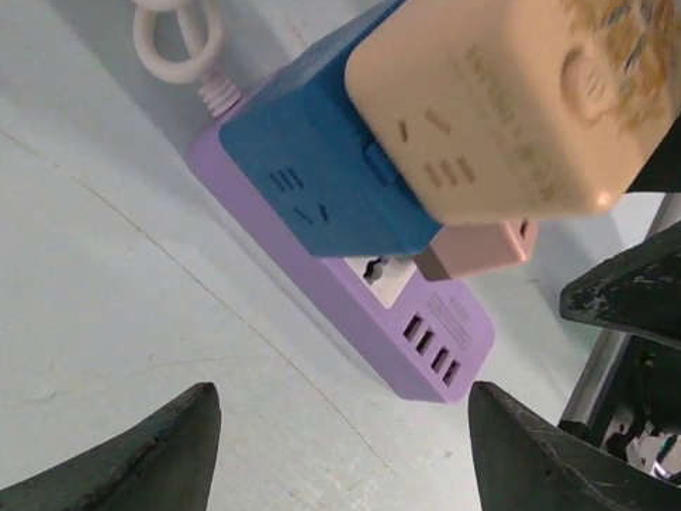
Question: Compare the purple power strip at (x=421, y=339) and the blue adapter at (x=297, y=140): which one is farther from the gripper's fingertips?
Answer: The purple power strip.

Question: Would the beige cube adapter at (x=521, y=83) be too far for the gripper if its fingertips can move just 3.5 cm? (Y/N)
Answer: Y.

